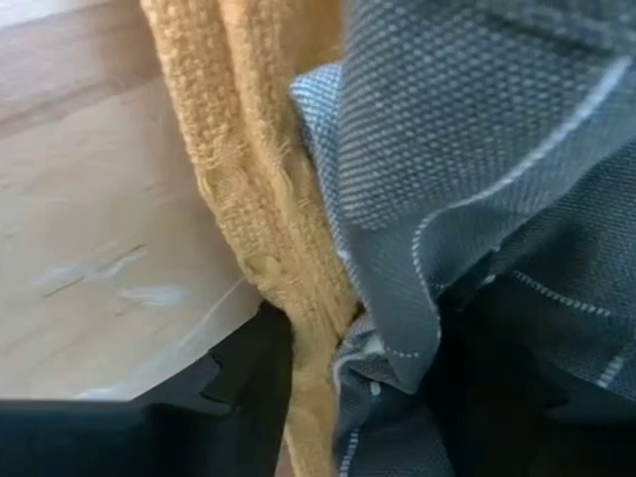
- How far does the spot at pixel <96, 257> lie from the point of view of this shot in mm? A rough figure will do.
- About 81 mm.
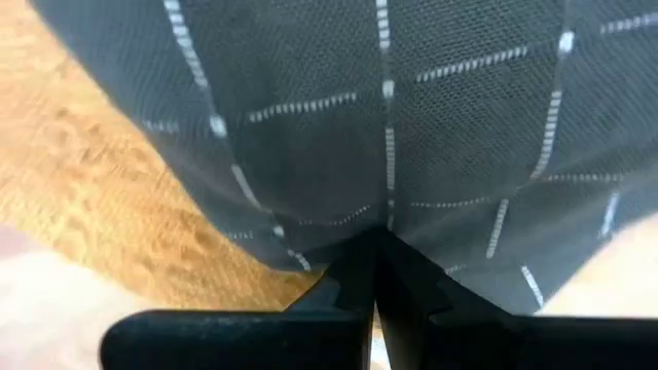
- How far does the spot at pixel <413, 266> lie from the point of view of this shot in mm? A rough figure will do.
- About 77 mm.
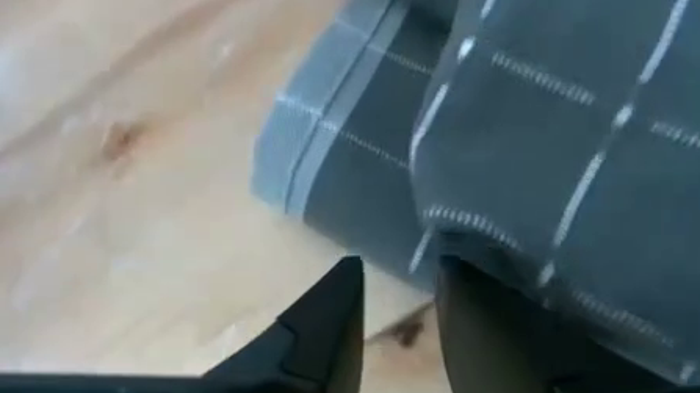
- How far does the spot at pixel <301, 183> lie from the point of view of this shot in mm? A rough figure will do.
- About 135 mm.
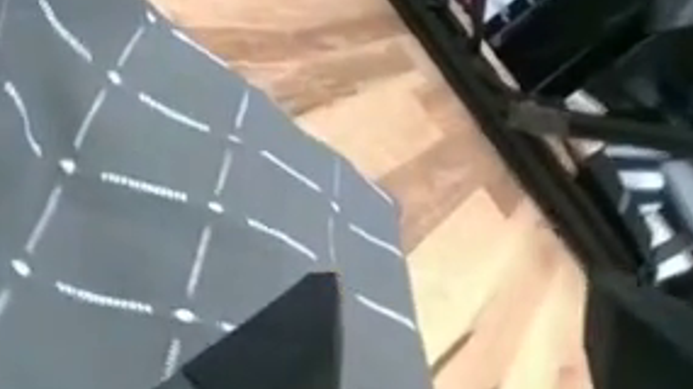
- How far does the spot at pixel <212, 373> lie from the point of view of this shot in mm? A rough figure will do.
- About 74 mm.
